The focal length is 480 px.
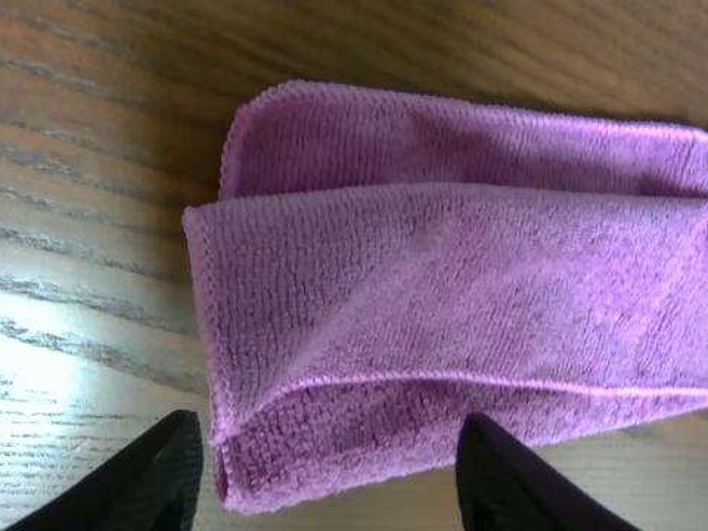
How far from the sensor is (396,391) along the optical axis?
0.491 feet

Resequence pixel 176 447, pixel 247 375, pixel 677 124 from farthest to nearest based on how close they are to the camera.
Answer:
pixel 677 124 → pixel 247 375 → pixel 176 447

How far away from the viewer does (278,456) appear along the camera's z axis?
132 mm

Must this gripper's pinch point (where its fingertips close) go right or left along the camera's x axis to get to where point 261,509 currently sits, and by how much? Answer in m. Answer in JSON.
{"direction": "left", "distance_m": 0.020}

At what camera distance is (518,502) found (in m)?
0.07

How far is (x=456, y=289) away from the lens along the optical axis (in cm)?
14.7

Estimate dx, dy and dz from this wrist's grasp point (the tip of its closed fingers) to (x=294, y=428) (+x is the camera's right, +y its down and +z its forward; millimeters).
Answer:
(-10, 12, 40)

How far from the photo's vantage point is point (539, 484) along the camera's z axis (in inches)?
2.61

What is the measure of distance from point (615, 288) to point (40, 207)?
0.602 ft

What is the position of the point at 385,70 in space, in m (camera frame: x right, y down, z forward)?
(0.009, -0.056, 0.138)

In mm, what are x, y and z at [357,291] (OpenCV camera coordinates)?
(1, 7, 126)

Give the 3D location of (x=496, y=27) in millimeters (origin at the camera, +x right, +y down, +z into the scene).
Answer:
(43, -72, 147)

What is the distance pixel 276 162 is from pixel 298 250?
30mm

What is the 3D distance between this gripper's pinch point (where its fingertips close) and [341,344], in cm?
3.9

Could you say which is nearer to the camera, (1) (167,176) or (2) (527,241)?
(1) (167,176)

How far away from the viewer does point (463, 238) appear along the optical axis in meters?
0.14

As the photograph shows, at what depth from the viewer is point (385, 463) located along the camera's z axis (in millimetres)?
148

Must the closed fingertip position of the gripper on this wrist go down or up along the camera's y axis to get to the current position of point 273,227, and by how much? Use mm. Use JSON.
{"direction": "up", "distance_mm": 43}

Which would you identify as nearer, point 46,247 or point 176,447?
point 176,447

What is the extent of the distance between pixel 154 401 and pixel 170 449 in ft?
0.24

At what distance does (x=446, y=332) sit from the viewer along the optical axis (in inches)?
5.94

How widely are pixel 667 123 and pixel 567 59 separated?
2.11 inches

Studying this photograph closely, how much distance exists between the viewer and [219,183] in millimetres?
130

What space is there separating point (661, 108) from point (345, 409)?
0.16m

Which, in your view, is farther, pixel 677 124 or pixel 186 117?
pixel 677 124

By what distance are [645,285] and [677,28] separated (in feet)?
0.30

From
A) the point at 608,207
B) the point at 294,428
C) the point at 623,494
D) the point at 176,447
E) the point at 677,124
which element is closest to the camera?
the point at 176,447
